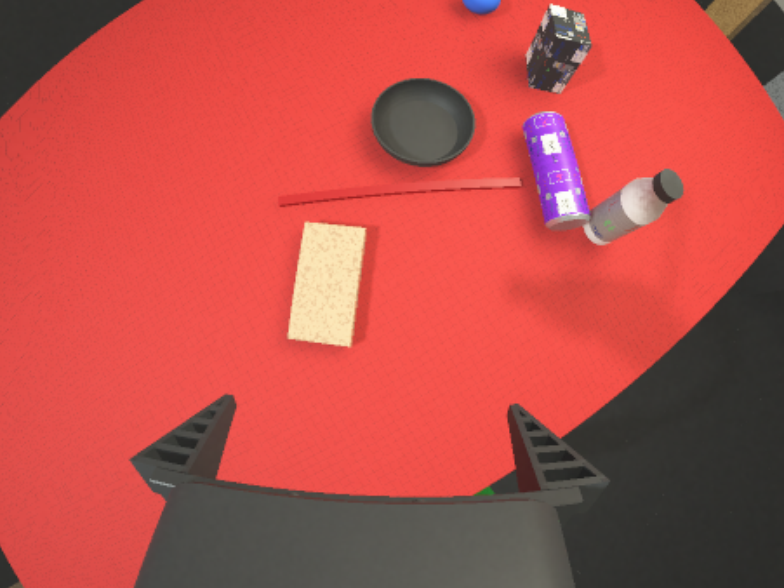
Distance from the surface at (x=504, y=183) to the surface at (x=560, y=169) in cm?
6.8
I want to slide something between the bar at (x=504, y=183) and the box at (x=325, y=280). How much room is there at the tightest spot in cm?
2.9
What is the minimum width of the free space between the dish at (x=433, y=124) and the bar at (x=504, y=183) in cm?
1.6
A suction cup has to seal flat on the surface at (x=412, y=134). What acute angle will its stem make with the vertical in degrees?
0
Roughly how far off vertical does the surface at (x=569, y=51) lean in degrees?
0
